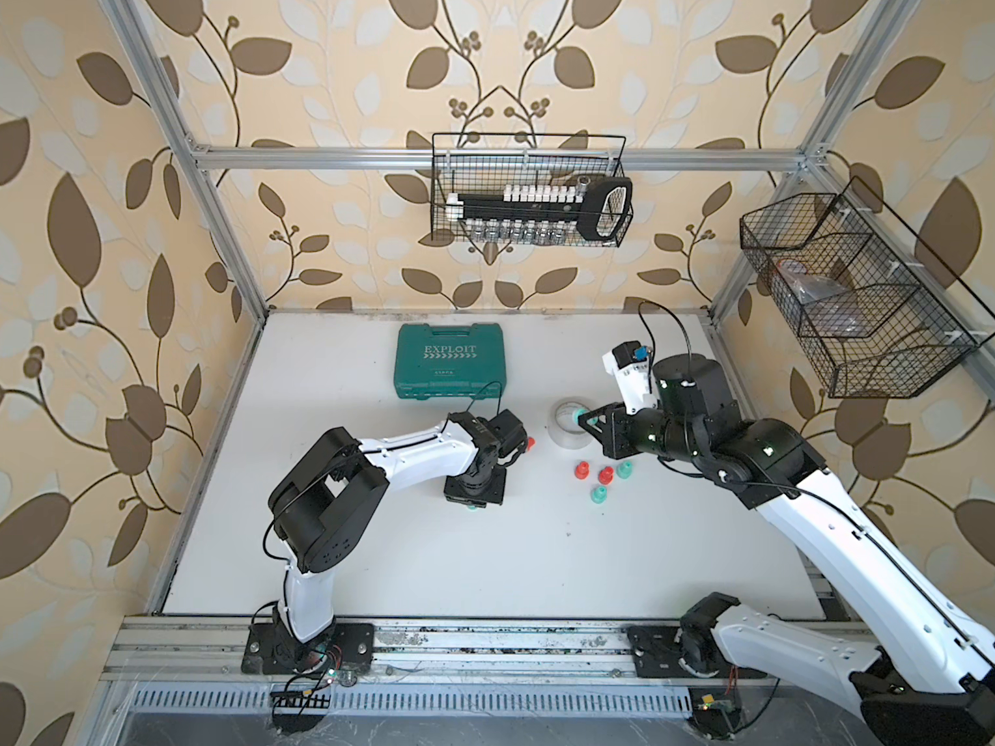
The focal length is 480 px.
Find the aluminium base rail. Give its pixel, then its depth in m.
(646, 664), 0.745 m
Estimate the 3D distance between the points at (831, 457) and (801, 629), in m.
0.46
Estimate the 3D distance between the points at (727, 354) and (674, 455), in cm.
77.3
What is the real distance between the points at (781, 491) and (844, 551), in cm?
6.6
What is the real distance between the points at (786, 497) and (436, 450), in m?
0.36
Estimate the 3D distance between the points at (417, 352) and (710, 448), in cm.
69.5
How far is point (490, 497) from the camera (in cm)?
80.2
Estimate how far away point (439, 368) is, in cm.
106.0
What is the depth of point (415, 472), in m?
0.56
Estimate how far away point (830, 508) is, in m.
0.44
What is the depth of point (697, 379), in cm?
49.4
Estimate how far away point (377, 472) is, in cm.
50.0
